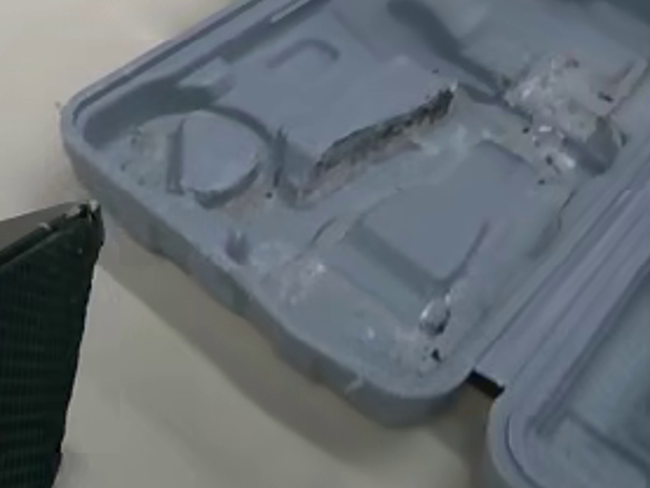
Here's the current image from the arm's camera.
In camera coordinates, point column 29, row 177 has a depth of 24.2 cm.
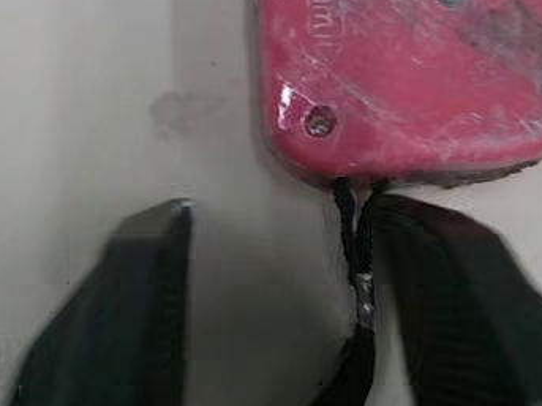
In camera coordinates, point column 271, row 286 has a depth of 10.2 cm.
